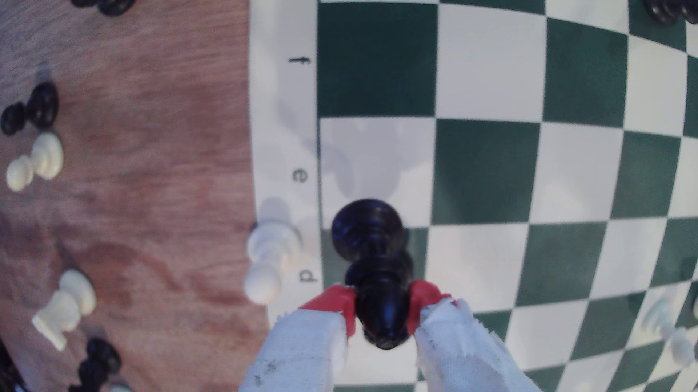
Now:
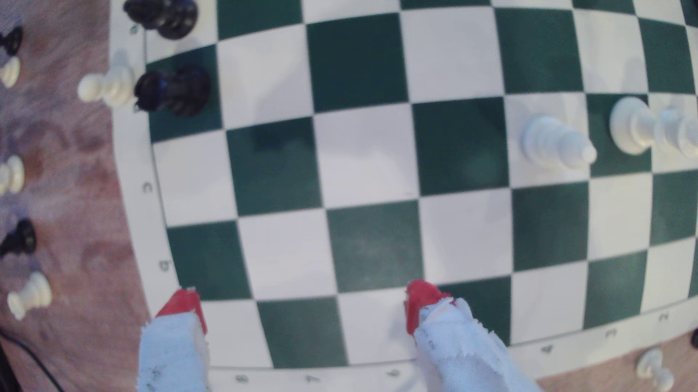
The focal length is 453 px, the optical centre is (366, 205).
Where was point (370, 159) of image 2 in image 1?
[546, 340]
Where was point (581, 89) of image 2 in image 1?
[691, 280]
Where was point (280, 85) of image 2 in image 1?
[494, 281]
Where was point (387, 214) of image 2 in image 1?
[542, 374]
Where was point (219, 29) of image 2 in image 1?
[439, 210]
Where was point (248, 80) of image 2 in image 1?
[463, 273]
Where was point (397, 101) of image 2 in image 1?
[582, 298]
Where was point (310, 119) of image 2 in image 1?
[512, 311]
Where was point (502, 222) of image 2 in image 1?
[610, 370]
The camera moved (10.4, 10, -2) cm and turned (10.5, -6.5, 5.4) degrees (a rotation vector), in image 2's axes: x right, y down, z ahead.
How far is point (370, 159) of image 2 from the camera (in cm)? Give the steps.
In image 1: (546, 340)
Lens distortion: too large to triangulate
Estimated depth ≈ 17.3 cm
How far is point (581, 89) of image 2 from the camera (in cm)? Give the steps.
In image 1: (691, 280)
Lens distortion: too large to triangulate
Estimated depth ≈ 16.2 cm
